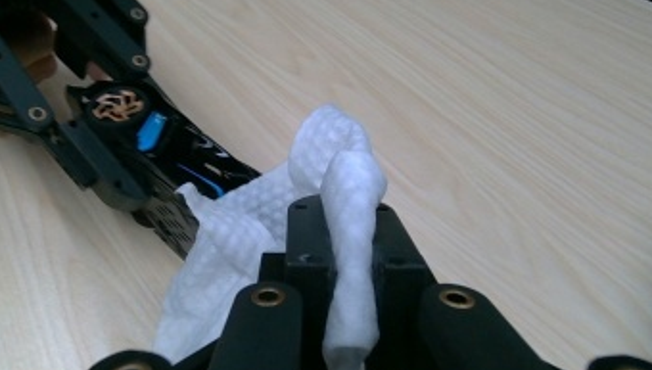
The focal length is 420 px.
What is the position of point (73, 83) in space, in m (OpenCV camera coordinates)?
(-0.152, -0.061, 0.241)

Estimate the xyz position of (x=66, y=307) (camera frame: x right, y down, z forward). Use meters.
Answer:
(-0.104, 0.049, 0.157)

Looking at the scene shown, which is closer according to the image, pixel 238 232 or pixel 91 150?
pixel 238 232

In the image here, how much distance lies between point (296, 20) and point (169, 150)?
0.212m

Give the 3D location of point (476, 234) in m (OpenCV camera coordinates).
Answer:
(0.074, 0.025, 0.212)

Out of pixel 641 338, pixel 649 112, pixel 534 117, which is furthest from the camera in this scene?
pixel 649 112

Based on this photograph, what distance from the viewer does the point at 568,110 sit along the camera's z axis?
0.292 m

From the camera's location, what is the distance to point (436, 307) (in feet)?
0.221

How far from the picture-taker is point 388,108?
0.267 meters

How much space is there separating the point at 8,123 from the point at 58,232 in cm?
5.8

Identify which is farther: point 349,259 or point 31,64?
point 31,64

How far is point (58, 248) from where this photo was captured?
17.3 cm

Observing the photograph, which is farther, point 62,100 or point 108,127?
point 62,100

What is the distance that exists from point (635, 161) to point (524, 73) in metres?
0.093

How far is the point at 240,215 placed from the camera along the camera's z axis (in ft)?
0.420

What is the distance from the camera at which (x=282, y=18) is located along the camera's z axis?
0.322 metres

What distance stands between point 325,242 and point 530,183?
0.194m

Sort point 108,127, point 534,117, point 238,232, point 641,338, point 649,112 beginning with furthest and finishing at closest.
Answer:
point 649,112 → point 534,117 → point 641,338 → point 108,127 → point 238,232

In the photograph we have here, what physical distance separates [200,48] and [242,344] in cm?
26.4

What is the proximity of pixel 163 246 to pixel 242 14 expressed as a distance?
0.209 metres

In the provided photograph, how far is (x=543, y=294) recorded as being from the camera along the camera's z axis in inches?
7.68

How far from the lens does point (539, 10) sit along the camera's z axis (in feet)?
1.265

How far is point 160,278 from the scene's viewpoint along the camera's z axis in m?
0.171
